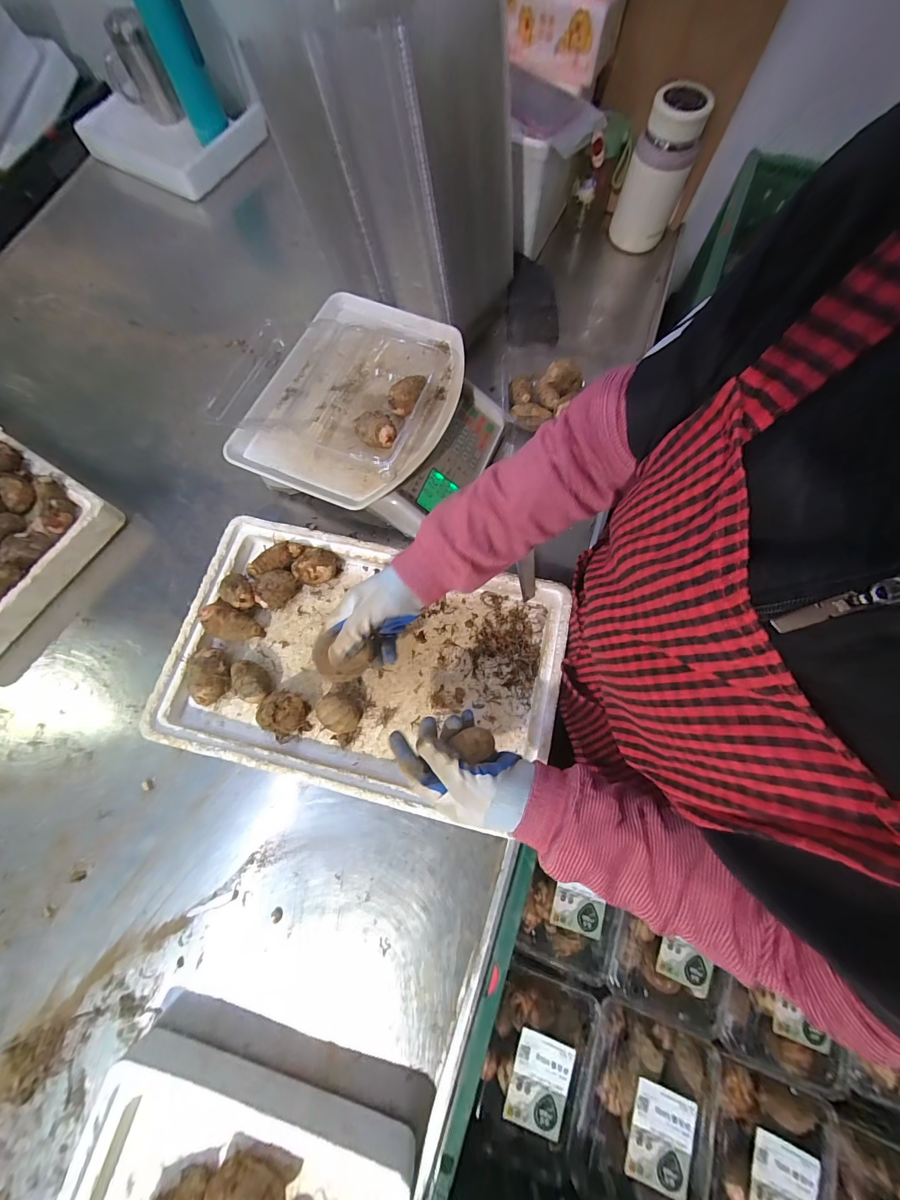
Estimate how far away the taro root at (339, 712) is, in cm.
46.8
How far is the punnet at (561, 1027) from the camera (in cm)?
43.9
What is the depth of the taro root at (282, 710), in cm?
46.4
